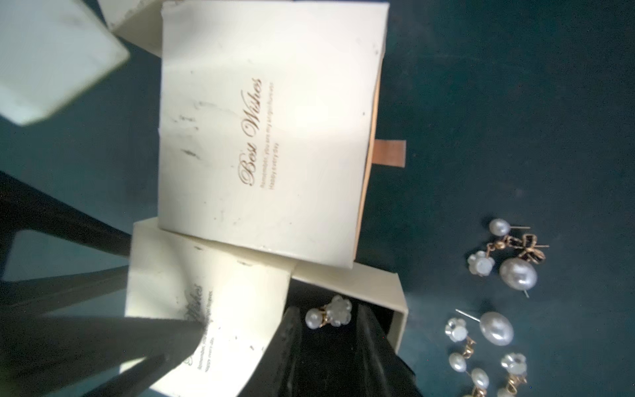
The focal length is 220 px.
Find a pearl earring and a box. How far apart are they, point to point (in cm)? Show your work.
Pearl earring: pixel (333, 313), depth ~ 10.4 cm
Box: pixel (270, 77), depth ~ 8.8 cm
Offset in the image plane ~ 9.8 cm
Depth offset = 10.4 - 8.8 = 1.6 cm
Total distance = sqrt(offset in the image plane**2 + depth offset**2) = sqrt(9.8**2 + 1.6**2) = 9.9 cm
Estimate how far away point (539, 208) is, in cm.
11.0
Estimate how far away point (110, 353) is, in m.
0.07
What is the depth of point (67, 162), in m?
0.15
